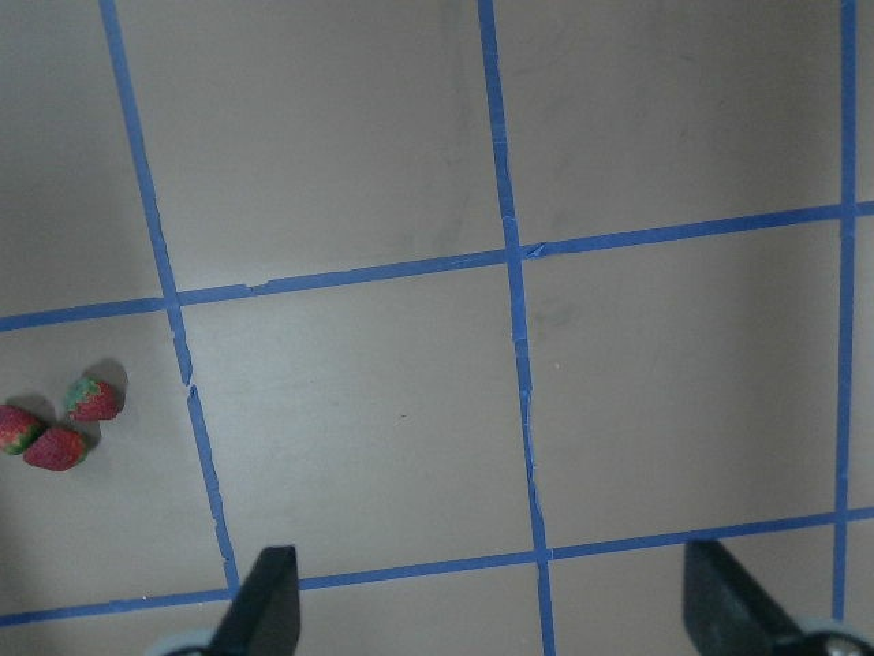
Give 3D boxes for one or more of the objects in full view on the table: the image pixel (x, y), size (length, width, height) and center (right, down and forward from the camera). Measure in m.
red strawberry: [89, 398]; [0.030, 0.029, 0.029]; [-0.244, 0.048, 0.451] m
red strawberry: [59, 448]; [0.032, 0.030, 0.029]; [-0.271, 0.086, 0.459] m

